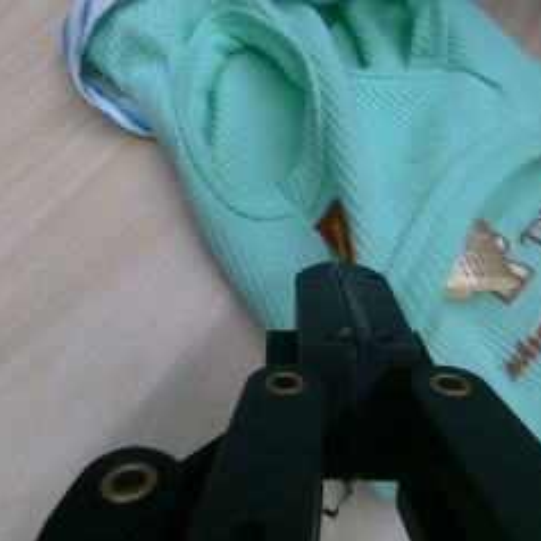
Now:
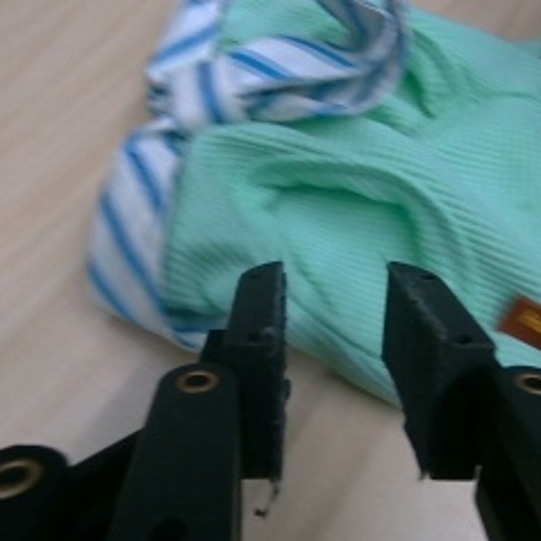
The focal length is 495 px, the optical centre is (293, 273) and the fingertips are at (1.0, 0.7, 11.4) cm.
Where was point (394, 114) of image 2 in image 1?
[365, 39]
